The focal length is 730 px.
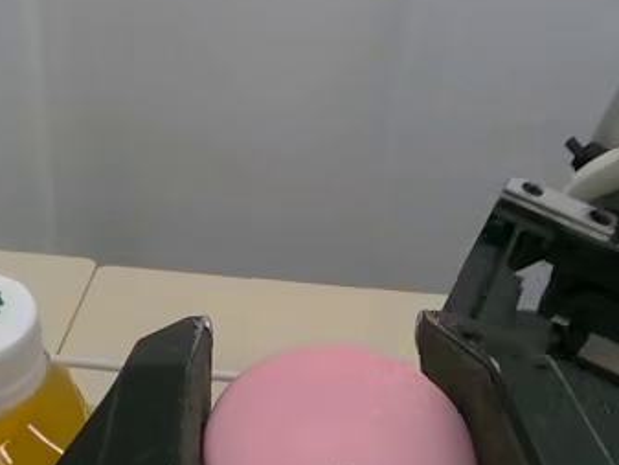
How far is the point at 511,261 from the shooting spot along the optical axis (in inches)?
7.35

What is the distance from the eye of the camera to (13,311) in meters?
0.149

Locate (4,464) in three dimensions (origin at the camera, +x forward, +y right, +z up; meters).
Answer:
(0.152, -0.067, -0.051)

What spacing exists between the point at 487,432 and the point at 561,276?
0.392 ft

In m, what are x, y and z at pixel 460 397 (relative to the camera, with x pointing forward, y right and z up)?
(0.086, 0.018, -0.020)

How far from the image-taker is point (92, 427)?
6.9cm

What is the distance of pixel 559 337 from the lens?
7.36 inches

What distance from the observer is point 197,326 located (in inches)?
3.47

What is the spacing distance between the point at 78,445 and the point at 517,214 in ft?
0.462

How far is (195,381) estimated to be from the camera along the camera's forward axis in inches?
3.14

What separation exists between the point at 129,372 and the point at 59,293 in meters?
0.555

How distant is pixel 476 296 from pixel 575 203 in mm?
35

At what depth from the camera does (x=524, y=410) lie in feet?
0.228

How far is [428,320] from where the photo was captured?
0.318 ft

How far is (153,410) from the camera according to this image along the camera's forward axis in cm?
7.0

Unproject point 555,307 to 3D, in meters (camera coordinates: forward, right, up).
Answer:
(0.188, 0.062, -0.019)
